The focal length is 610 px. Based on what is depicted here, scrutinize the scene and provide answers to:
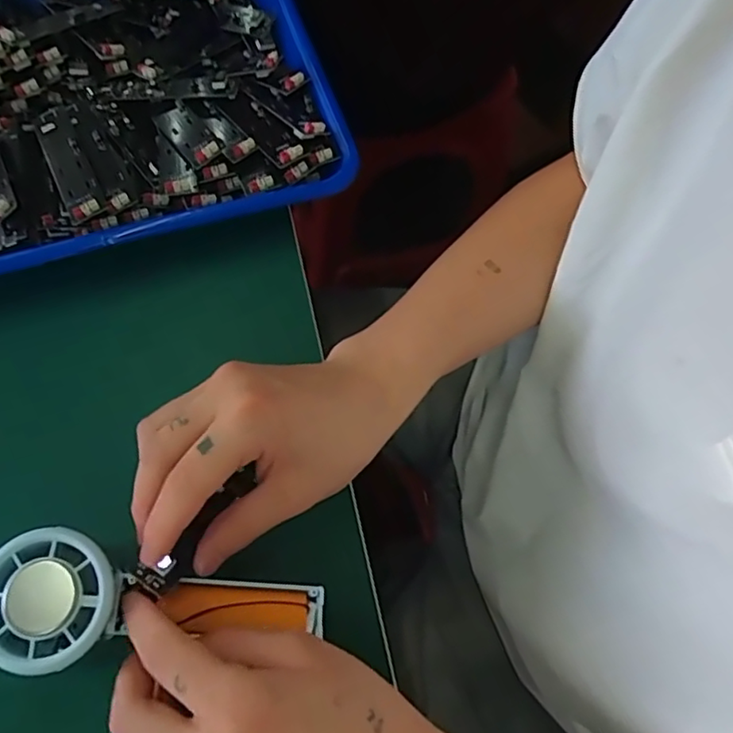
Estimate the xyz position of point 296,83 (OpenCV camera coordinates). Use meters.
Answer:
(-0.049, -0.192, 0.402)

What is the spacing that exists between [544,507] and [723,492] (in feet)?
0.443

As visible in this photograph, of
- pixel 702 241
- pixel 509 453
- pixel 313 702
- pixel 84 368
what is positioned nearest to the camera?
pixel 313 702

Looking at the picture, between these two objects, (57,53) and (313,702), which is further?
(57,53)

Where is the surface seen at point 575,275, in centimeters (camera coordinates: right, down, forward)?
(11.8, -5.4, 37.2)

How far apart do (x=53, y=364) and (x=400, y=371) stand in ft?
0.750

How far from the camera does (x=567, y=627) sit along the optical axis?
0.351 meters

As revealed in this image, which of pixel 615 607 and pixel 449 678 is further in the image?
pixel 449 678

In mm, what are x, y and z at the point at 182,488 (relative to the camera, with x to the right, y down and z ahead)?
(-81, 52, 255)

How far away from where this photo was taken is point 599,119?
33.9 centimetres

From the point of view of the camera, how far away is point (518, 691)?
0.469 m

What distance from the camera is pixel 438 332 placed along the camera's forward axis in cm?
35.1

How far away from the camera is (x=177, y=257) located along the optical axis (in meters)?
0.371

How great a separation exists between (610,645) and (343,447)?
164 millimetres

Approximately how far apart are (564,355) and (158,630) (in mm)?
283

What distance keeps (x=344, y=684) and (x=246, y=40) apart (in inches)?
16.35

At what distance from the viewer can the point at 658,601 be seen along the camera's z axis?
11.58 inches

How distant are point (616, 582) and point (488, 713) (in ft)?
0.685

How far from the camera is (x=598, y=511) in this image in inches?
13.61

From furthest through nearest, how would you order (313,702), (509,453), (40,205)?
(509,453)
(40,205)
(313,702)

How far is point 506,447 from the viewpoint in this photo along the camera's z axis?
452 millimetres

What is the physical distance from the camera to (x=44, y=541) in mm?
257
